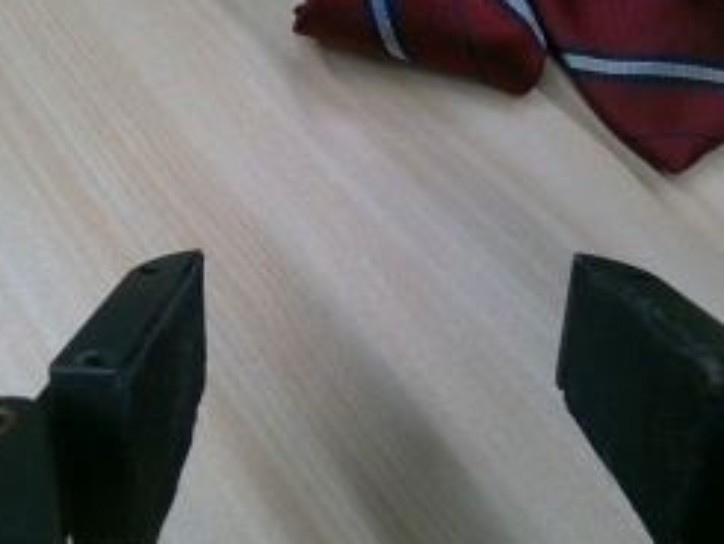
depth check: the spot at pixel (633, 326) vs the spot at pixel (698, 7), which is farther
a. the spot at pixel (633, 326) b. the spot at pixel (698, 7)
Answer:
b.
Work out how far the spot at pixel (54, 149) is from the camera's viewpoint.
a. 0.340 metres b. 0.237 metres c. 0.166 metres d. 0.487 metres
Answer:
c.
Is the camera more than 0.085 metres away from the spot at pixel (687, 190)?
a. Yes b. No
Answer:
a.
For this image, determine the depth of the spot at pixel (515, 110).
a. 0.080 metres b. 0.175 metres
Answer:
b.
